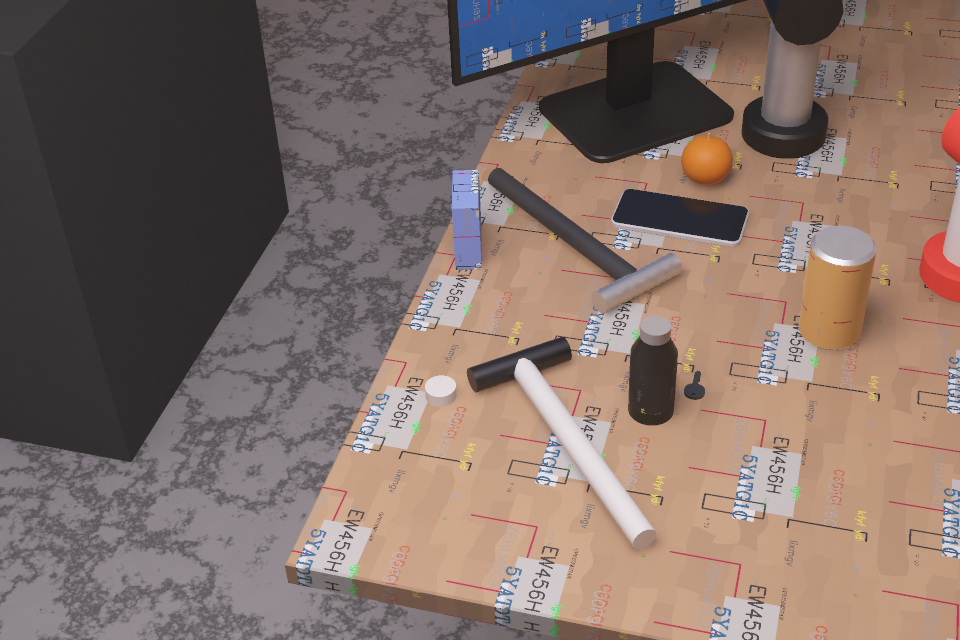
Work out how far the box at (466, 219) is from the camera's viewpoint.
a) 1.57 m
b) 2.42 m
a)
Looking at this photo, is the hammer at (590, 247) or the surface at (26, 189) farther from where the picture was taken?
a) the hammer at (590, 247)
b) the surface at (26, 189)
b)
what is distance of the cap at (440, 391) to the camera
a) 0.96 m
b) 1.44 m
b)
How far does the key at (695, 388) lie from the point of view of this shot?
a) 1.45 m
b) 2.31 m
a)
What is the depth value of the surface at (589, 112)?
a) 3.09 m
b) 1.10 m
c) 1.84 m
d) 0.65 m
c)
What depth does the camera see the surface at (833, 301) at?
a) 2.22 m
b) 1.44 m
b)
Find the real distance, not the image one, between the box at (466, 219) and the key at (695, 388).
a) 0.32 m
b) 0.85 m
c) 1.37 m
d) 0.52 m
a)
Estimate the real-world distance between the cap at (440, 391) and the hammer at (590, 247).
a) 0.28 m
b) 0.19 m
a)
